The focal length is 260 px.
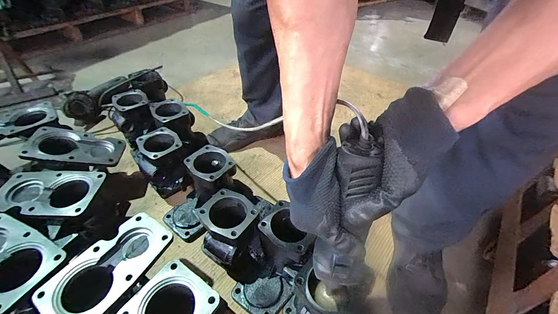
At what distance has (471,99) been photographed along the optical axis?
0.747 feet

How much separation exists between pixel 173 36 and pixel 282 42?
1402 mm

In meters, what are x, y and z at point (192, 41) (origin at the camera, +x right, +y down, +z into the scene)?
(-0.451, -0.598, 1.367)

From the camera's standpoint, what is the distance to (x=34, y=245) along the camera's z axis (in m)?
0.444

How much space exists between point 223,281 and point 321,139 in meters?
0.400

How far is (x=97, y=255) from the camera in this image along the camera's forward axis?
1.437 feet

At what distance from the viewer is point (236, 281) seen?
529 mm

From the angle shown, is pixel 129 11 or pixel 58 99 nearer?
pixel 58 99

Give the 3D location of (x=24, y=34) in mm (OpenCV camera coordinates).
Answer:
(-1042, -502, 1078)

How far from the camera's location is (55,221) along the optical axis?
0.499 m

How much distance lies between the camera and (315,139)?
0.278m

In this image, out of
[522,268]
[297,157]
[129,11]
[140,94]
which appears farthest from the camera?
[129,11]

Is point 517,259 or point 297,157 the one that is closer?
point 297,157

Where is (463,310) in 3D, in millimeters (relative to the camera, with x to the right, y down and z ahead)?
(358, 298, 512)

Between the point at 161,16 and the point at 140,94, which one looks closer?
the point at 140,94

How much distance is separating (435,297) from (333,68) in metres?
0.465

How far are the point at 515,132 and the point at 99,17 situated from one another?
68.65 inches

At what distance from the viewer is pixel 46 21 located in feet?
3.867

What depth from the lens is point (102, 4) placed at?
4.435 ft

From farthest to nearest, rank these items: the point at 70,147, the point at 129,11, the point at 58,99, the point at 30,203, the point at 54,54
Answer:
the point at 129,11 > the point at 54,54 > the point at 58,99 > the point at 70,147 > the point at 30,203

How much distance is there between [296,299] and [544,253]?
15.43 inches

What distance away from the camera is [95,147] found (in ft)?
2.138

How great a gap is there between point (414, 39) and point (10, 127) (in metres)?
1.852
